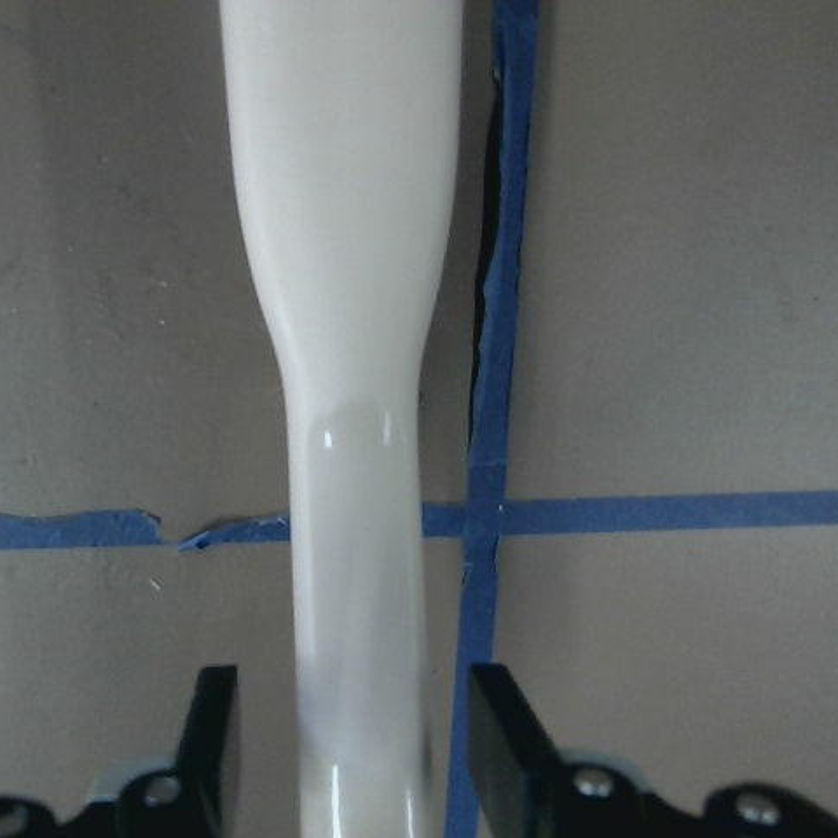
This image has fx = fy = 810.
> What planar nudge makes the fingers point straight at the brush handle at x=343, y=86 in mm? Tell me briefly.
The offset is 5 millimeters to the left and 111 millimeters up.
